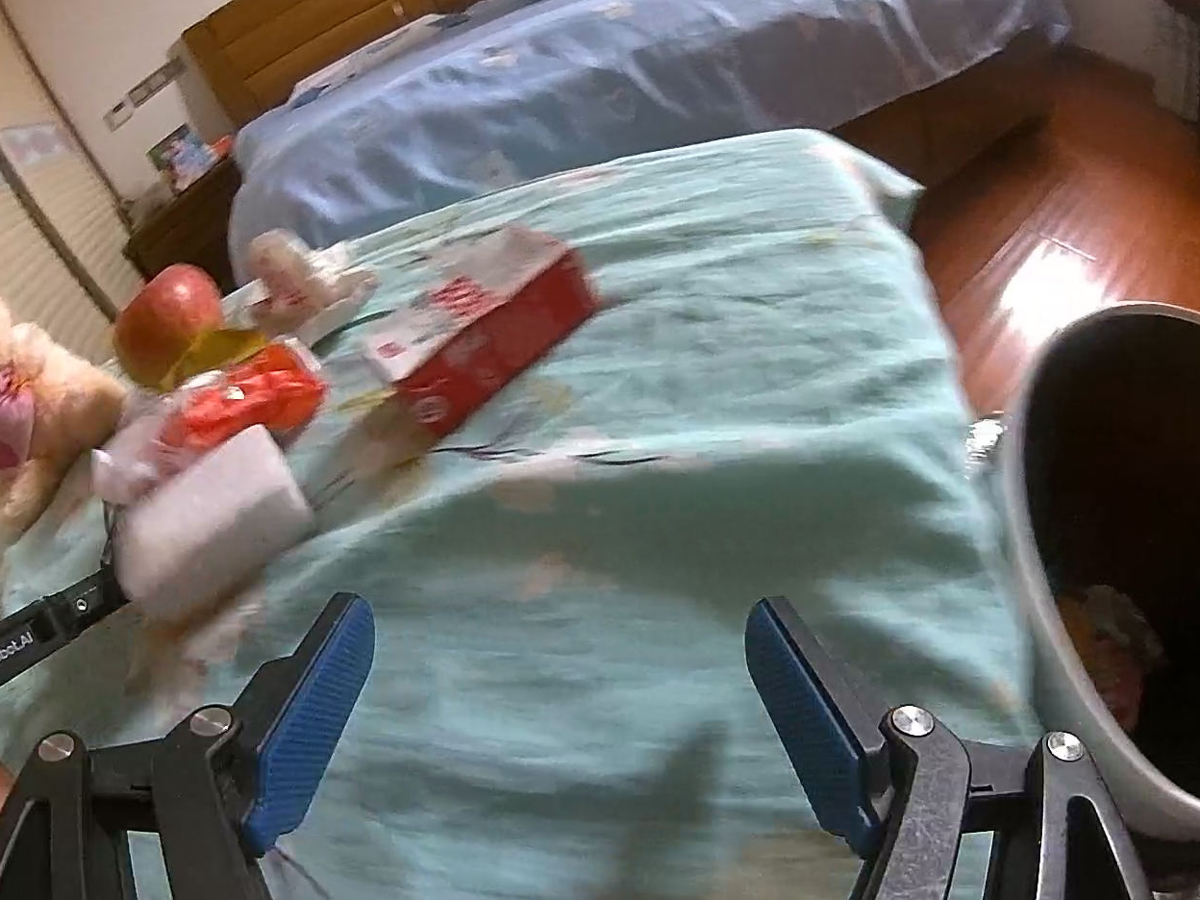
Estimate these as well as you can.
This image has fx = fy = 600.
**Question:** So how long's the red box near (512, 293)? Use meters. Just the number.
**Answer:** 0.077

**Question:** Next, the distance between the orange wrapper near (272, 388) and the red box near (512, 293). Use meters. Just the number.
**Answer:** 0.110

